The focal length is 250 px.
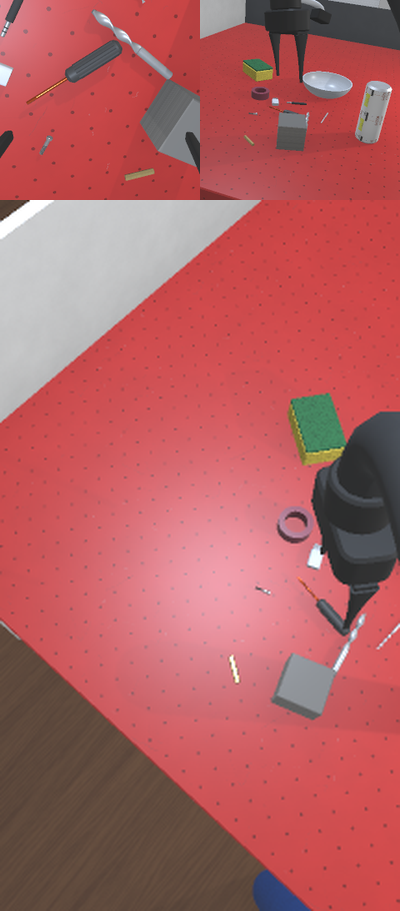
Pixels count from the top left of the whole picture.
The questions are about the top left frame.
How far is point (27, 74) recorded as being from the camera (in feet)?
0.75

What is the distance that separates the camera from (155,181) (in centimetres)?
30.4

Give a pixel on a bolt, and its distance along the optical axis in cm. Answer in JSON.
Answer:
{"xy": [45, 144], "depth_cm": 25.4}

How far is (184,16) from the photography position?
0.748 ft

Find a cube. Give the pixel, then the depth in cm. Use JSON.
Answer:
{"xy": [182, 118], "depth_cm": 20.6}

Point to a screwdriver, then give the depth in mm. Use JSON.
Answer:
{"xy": [87, 65], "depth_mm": 217}

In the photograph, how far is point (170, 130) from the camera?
0.693ft

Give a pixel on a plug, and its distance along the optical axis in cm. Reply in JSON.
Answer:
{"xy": [16, 2], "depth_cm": 19.8}
